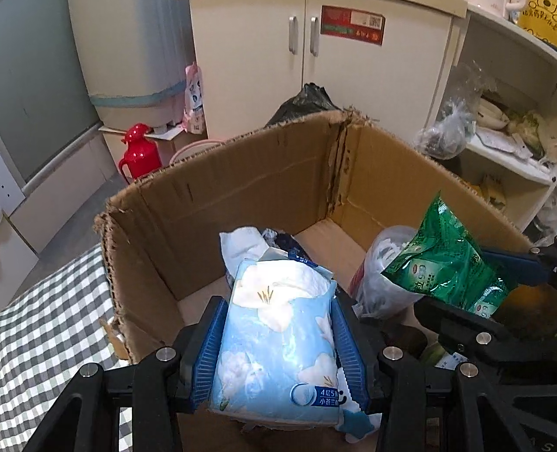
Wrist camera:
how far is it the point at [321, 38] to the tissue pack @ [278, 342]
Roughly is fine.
roughly 66 cm
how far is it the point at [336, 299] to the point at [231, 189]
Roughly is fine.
roughly 13 cm
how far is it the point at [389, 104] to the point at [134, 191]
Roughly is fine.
roughly 62 cm
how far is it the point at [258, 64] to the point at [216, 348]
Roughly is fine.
roughly 73 cm
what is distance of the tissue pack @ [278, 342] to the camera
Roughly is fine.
roughly 10 cm
